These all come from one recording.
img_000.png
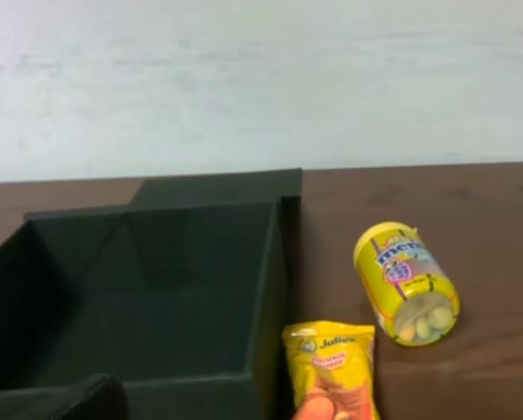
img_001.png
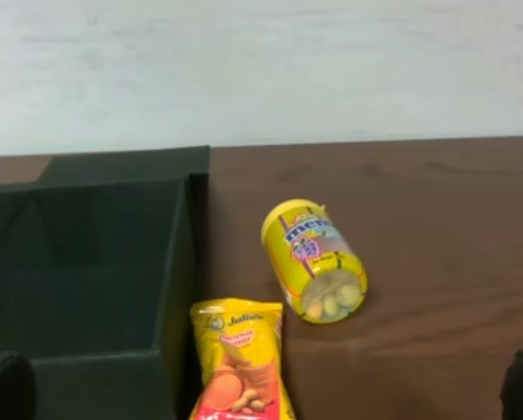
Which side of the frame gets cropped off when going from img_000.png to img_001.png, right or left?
left
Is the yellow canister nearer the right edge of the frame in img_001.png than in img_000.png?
no
